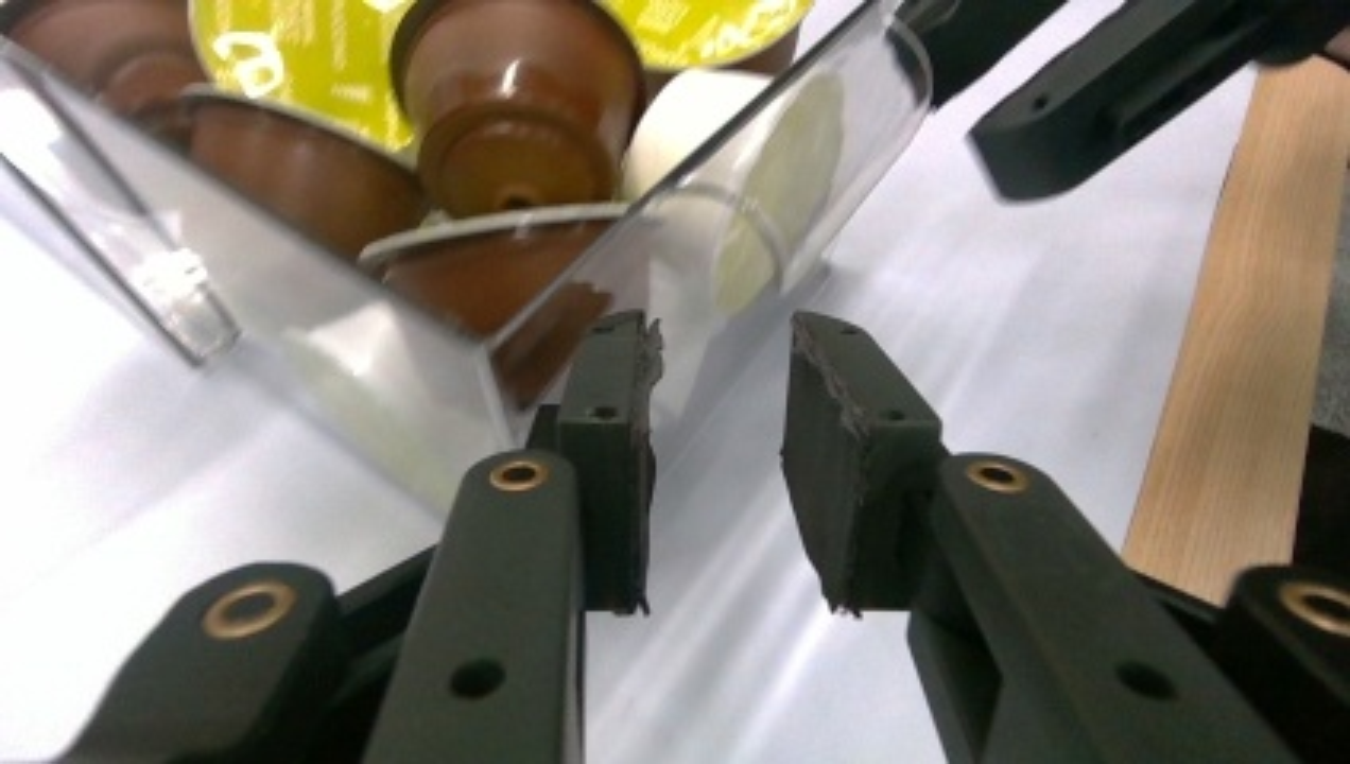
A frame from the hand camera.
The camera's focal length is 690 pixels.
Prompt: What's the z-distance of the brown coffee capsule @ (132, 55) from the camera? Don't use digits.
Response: Fifteen centimetres

